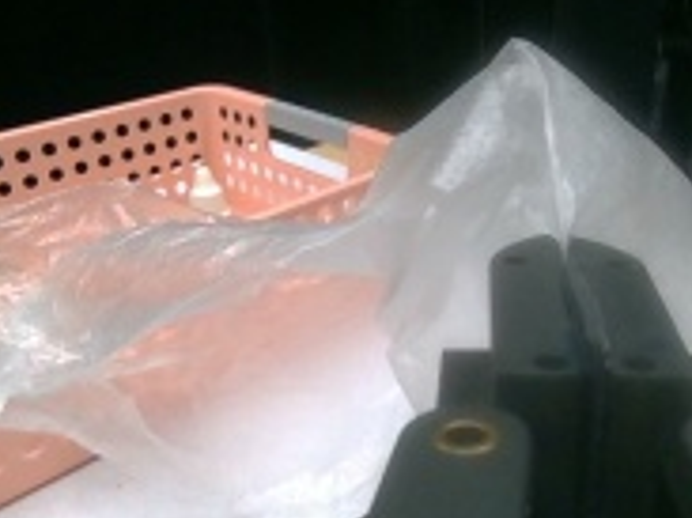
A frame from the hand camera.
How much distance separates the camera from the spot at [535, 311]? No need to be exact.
0.1 m

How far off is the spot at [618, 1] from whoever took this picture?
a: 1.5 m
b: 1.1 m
a

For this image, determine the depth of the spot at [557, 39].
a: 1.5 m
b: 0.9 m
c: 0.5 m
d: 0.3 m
a

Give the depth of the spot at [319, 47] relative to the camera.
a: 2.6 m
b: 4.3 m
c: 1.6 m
c

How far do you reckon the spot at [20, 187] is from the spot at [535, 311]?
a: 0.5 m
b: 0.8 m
a

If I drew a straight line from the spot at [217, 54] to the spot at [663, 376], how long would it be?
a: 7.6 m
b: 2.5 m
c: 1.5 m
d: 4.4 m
c

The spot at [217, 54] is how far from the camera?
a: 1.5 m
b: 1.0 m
a

